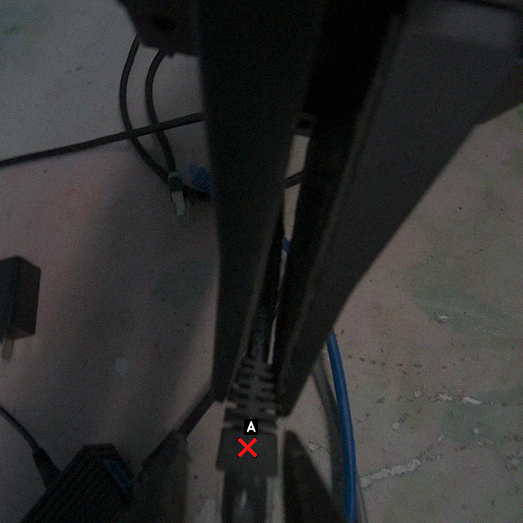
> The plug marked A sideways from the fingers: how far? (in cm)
Right: 0.4 centimetres.
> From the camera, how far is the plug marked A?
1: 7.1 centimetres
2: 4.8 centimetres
1
